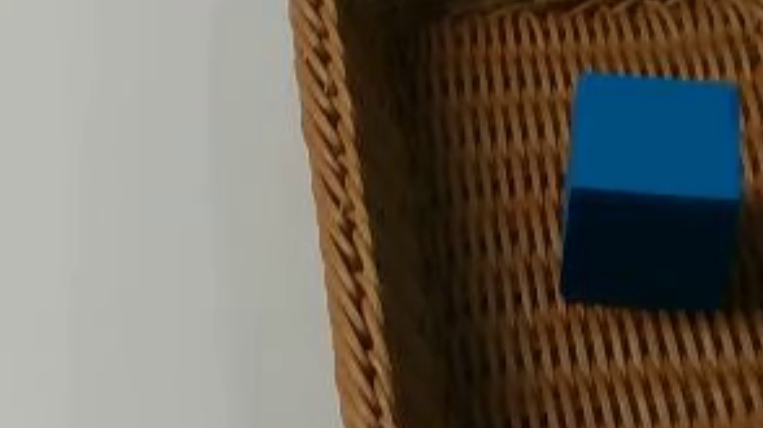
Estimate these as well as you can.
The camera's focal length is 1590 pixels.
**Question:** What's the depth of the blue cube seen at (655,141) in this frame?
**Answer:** 472 millimetres

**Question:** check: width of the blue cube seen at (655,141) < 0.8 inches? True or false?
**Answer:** False

